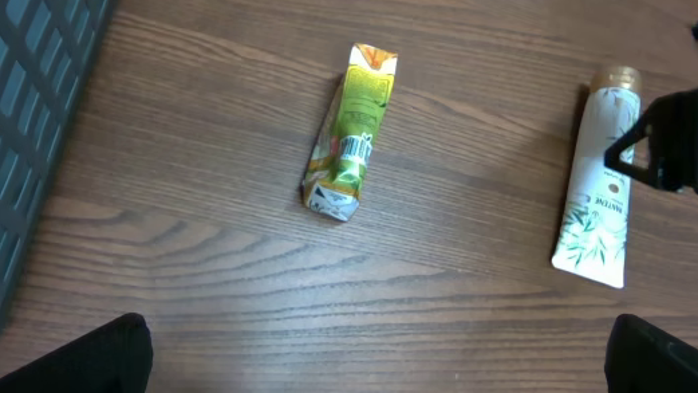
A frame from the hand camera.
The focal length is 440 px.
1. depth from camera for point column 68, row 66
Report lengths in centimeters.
27.3 cm
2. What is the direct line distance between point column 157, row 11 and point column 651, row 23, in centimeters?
56.3 cm
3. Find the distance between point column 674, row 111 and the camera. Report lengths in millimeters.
289 mm
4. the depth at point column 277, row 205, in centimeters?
35.0 cm
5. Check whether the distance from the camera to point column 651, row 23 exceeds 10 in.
yep
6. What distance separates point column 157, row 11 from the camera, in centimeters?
37.2 cm
